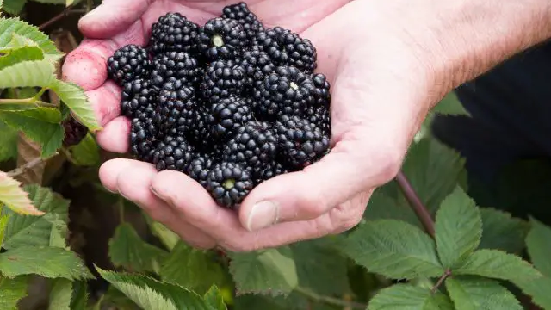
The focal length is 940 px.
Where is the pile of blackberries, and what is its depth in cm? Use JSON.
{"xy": [225, 101], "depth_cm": 45.6}
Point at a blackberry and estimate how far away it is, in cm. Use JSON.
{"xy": [283, 93], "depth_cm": 45.5}
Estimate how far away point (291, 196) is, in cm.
38.4
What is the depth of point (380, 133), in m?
0.41
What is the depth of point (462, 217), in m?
0.48
